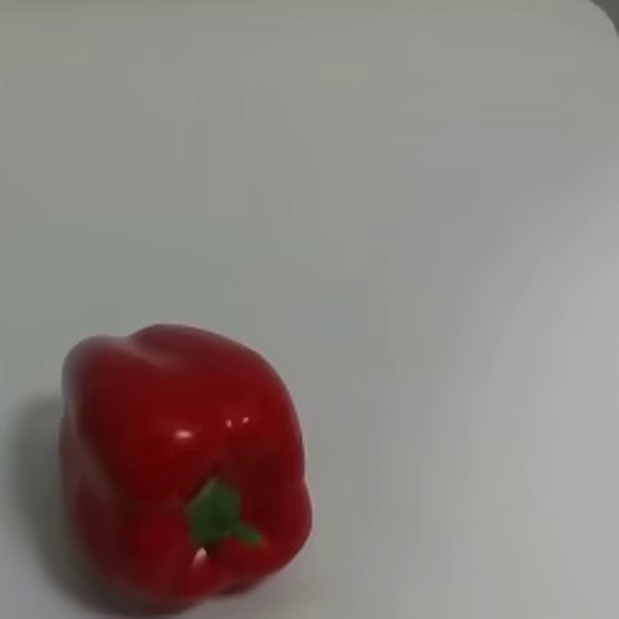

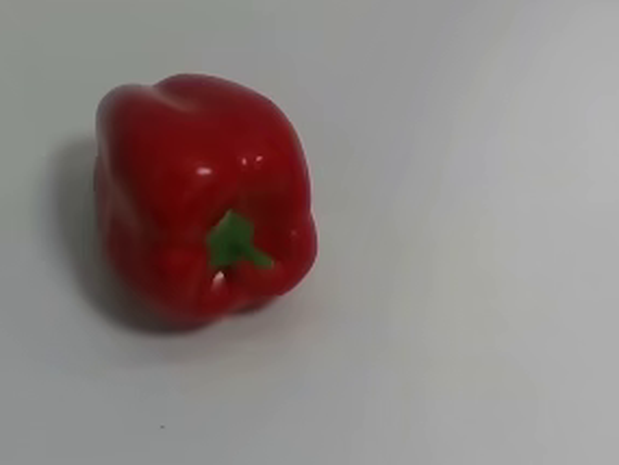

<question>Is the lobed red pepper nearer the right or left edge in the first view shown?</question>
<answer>left</answer>
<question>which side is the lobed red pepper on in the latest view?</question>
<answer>left</answer>
